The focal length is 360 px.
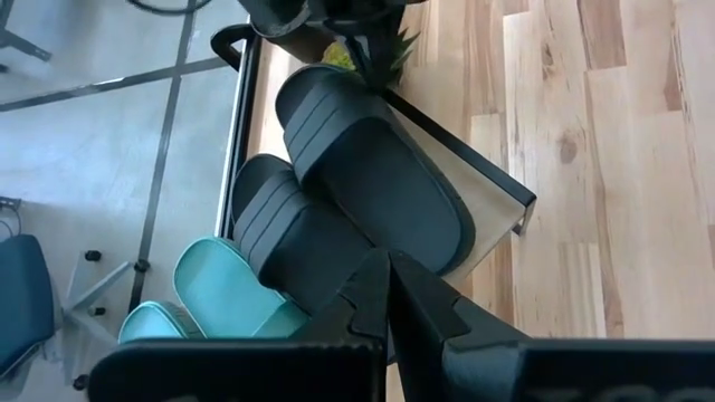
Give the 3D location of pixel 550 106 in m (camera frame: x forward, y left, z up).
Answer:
(0.446, -0.236, 0.121)

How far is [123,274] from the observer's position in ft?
6.376

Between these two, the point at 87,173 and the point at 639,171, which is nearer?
the point at 639,171

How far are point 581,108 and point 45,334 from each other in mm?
1852

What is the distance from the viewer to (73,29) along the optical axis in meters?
2.778

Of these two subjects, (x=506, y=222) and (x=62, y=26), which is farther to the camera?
(x=62, y=26)

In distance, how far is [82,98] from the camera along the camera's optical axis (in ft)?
8.273

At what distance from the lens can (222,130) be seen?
190.6 cm

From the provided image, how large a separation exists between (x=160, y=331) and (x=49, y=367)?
7.829 feet

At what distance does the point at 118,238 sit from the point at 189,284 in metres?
2.060

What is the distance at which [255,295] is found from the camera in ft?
1.100

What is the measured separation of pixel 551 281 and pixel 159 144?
2.222 m

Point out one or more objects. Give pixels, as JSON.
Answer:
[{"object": "black slippers", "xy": [369, 178]}]

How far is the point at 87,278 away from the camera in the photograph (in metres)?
2.019

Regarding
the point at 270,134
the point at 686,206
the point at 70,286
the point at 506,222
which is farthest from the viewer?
the point at 70,286

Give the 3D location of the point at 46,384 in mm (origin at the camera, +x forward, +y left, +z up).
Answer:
(1981, 1731, -997)

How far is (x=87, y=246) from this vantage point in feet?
6.978

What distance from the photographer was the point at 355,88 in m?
0.283
